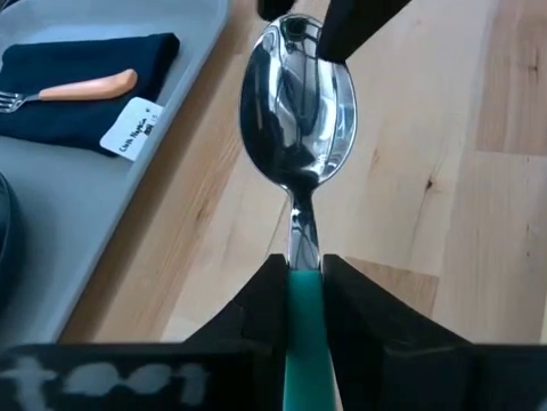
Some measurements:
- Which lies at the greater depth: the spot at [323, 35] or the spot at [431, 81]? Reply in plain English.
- The spot at [431, 81] is the farther one.
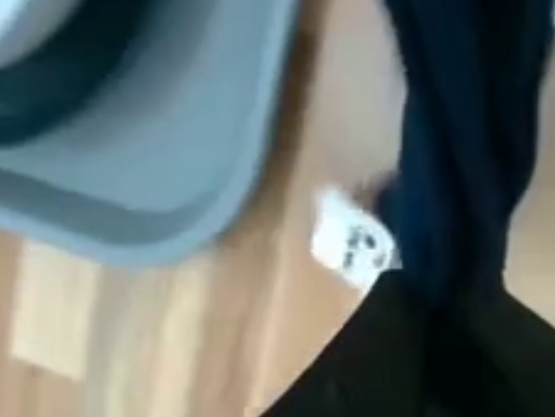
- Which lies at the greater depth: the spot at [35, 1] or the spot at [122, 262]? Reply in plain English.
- The spot at [122, 262] is the farther one.
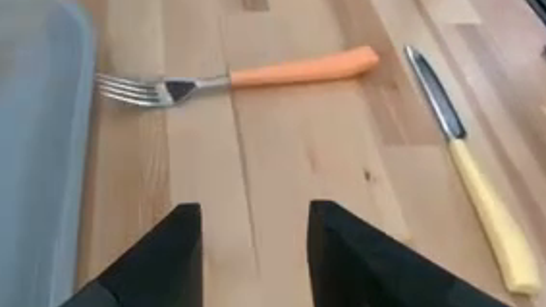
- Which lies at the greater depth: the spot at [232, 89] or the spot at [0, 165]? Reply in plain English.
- The spot at [232, 89] is the farther one.
